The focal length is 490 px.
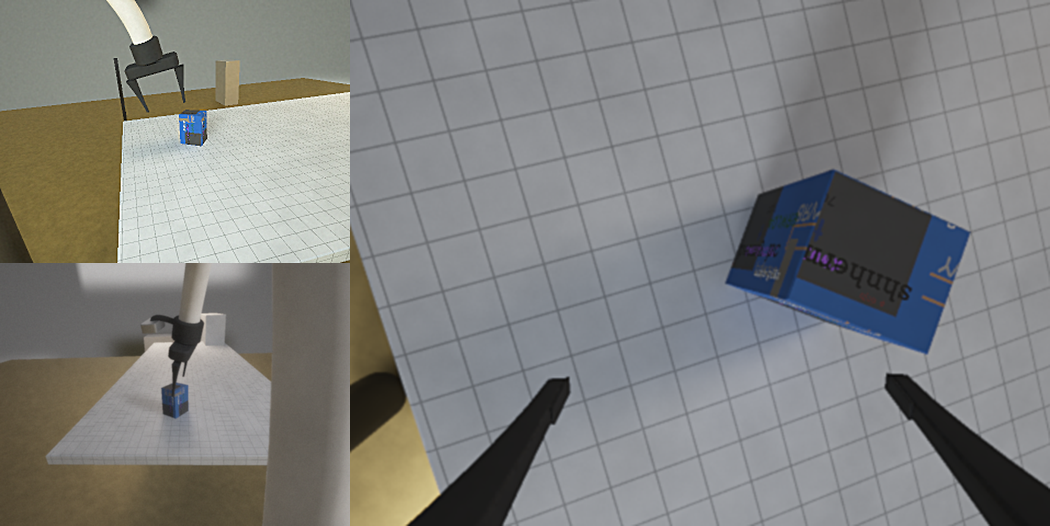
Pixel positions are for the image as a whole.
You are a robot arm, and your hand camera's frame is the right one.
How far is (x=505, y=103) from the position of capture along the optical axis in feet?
0.89

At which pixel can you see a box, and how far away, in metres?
(851,258), 0.208 metres

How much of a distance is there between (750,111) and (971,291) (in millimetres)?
196

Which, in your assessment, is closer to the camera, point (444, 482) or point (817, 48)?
point (444, 482)

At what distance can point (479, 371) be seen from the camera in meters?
0.27

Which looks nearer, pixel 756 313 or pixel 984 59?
pixel 756 313

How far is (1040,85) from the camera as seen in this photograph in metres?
0.34

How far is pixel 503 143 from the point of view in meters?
0.27

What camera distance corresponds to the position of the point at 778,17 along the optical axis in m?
0.30

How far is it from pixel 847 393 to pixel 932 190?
0.15m

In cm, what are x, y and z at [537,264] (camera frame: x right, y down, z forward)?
(-9.3, 0.1, 27.6)

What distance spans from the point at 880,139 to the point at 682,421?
0.721 feet

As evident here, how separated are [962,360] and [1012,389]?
1.83 inches

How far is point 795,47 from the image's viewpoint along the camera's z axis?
0.30 m

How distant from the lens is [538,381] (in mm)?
278

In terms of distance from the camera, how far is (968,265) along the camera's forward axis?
13.19 inches

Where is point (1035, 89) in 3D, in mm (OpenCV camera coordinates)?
(235, -121, 342)

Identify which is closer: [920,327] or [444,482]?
[920,327]
